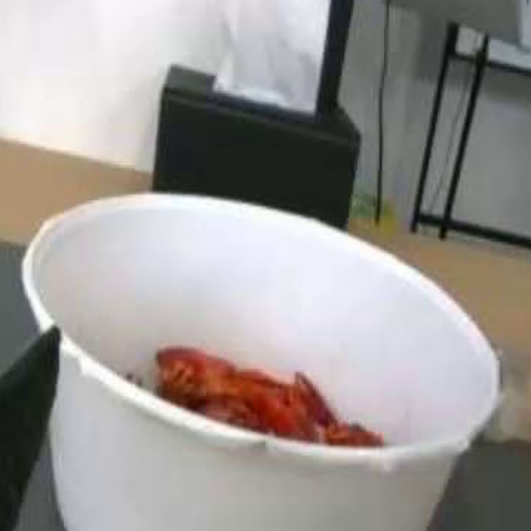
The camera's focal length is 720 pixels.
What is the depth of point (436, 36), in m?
2.782
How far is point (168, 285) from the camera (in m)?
0.428
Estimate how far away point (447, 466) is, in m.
0.302
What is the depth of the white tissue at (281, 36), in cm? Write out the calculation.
Actual span: about 10.1 cm
Endpoints: (223, 27), (324, 43)
Apparent span = sqrt((324 - 223)^2 + (43 - 27)^2) = 102 px
Distance = focal length * actual span / apparent span = 720 * 10.1 / 102 = 71.3 cm
